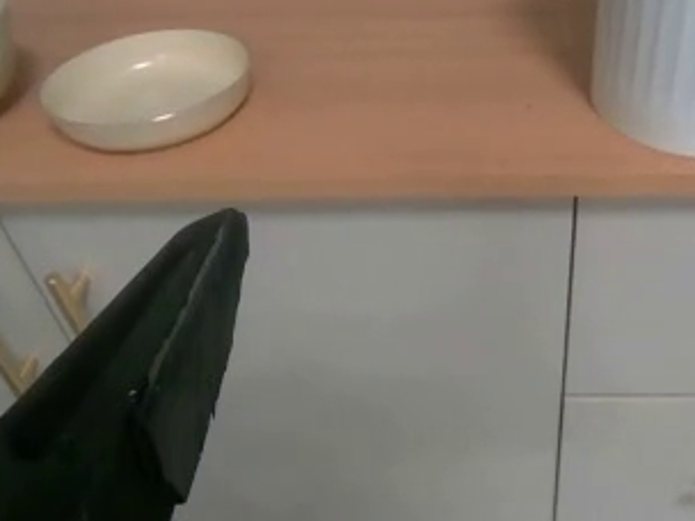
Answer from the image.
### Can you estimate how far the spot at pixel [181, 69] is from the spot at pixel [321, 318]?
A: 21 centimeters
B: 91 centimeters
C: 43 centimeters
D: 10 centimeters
A

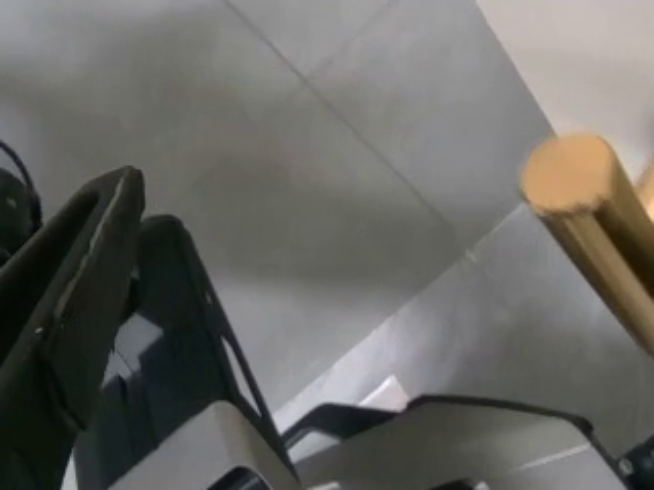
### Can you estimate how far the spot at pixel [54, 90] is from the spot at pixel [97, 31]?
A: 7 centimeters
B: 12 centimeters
A

